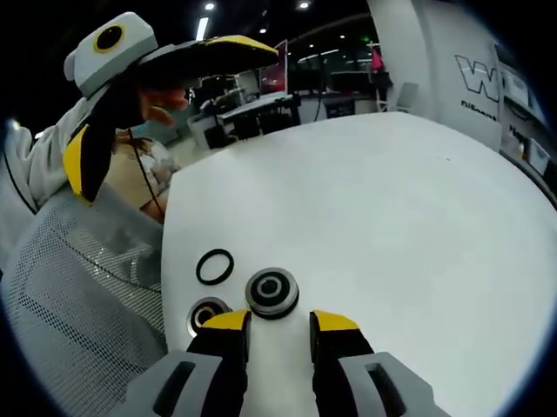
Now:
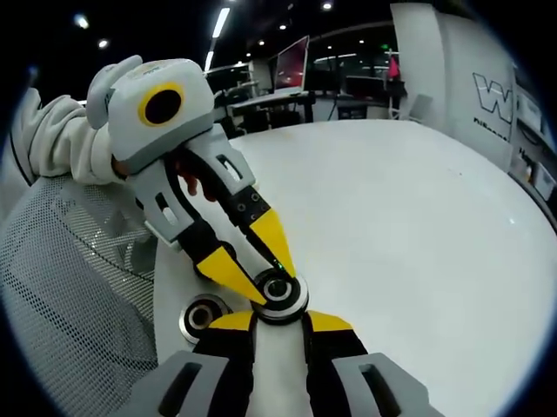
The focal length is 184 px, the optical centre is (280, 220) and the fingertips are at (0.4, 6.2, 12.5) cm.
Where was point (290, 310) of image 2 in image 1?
[281, 305]
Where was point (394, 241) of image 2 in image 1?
[382, 233]
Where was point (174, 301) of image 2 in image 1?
[180, 305]
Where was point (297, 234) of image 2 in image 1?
[289, 234]
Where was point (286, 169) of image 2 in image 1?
[277, 174]
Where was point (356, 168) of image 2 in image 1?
[343, 166]
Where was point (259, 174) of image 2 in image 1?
[252, 180]
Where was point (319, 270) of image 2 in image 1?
[310, 266]
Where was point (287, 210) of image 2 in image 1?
[280, 213]
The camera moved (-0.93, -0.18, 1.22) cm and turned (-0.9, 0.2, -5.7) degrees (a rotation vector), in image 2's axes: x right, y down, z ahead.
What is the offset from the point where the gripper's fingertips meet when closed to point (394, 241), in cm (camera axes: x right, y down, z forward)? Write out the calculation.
In image 1: (382, 233)
Lens distortion: too large to triangulate
Depth ≈ 16.2 cm
Right of the camera ≈ 11.7 cm
Down from the camera ≈ 2.2 cm
From the fingertips = (right, down, depth) − fingertips = (11.7, 2.2, 16.2) − (0.4, 6.2, 12.5) = (11.3, -4.0, 3.7) cm
Between the fingers? no
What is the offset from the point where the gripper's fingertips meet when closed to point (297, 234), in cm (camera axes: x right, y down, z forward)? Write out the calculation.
In image 1: (289, 234)
Lens distortion: small
Without the rotation = (289, 234) rotated by (0.9, -0.2, 5.7) degrees = (287, 232)
Disparity in x = 287 − 297 = -10 px
Pixels from centre = 287 − 280 = 7 px
Depth = (focal length × move right − pixels from centre × move ahead) ÷ disparity = (184 × (-0.93) − 7 × 1.22) ÷ (-10) = (-171.12 − 8.54) ÷ (-10) = -179.66 ÷ (-10) = 18.0 cm
Right of the camera = (x − centre x) × depth ÷ focal length = (297 − 280) × 18.0 ÷ 184 = 1.7 cm
Down from the camera = (y − centre y) × depth ÷ focal length = (234 − 220) × 18.0 ÷ 184 = 1.4 cm
From the fingertips = (right, down, depth) − fingertips = (1.7, 1.4, 18.0) − (0.4, 6.2, 12.5) = (1.3, -4.8, 5.5) cm
Between the fingers? no
